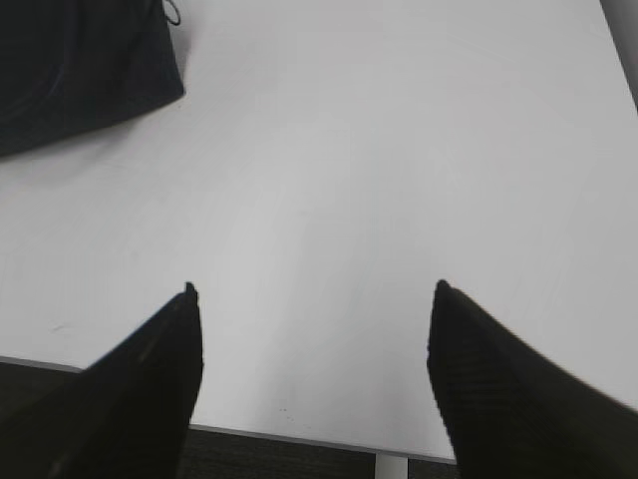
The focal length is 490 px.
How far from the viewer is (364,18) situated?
567 millimetres

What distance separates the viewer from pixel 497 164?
0.455m

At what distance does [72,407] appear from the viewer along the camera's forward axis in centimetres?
7.1

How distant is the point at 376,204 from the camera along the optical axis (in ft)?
1.380

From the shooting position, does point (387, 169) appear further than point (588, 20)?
No

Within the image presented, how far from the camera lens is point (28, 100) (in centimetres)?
35.8

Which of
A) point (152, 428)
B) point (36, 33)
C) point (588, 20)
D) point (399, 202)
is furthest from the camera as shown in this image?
point (588, 20)

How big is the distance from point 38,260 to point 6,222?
48mm

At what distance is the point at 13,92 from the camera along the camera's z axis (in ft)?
1.137

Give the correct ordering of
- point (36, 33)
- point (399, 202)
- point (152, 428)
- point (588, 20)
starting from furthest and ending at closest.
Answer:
point (588, 20) → point (399, 202) → point (36, 33) → point (152, 428)

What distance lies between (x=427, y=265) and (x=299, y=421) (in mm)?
153

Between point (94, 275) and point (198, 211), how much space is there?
0.302 feet

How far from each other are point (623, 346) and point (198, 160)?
0.370 metres

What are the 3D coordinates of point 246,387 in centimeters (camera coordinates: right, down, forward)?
(-5.0, 11.2, 33.0)

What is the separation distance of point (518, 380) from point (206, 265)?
12.67 inches

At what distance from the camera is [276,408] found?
324 mm

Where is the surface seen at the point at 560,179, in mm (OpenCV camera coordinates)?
(219, -39, 450)

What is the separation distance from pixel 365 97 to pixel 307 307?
0.236 meters

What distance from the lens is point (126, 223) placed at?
394 mm

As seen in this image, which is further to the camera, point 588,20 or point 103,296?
point 588,20

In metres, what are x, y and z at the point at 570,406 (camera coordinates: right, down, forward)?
(0.036, 0.027, 0.072)

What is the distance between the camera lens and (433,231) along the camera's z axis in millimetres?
409
